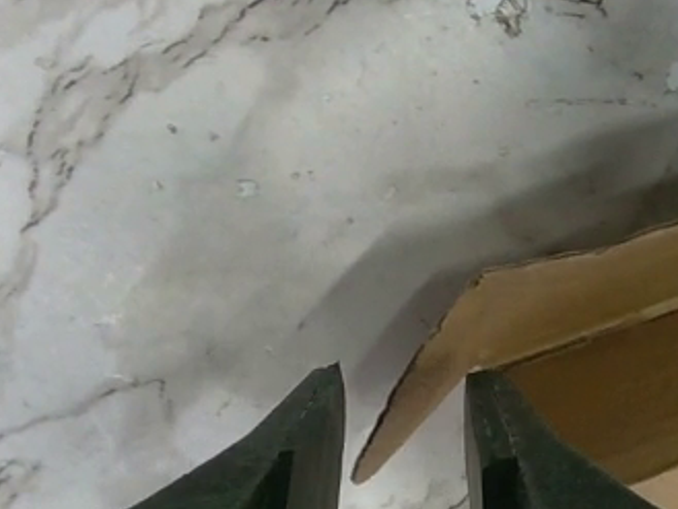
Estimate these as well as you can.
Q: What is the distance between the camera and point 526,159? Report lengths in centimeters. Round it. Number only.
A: 17
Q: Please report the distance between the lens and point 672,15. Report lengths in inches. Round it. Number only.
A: 6
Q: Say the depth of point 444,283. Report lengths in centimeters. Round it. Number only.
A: 17
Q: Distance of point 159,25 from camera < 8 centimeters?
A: No
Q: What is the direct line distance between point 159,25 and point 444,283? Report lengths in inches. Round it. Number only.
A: 3
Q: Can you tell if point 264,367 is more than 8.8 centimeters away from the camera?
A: Yes
